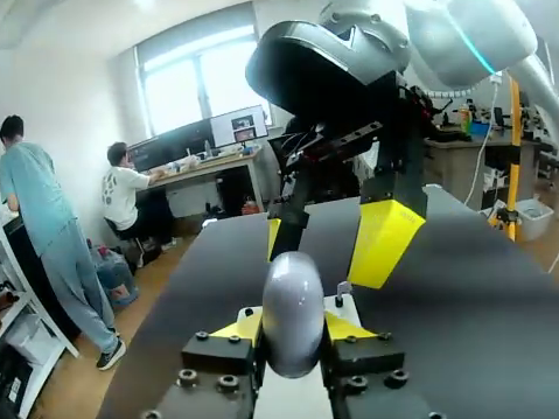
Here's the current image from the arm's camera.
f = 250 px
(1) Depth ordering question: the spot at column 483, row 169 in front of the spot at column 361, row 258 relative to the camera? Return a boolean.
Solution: False
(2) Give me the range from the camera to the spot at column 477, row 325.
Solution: Roughly 198 mm.
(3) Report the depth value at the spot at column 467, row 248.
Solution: Roughly 333 mm.
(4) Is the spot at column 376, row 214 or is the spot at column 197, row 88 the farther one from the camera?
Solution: The spot at column 197, row 88.
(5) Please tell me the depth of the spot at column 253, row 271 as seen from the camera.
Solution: Roughly 427 mm.
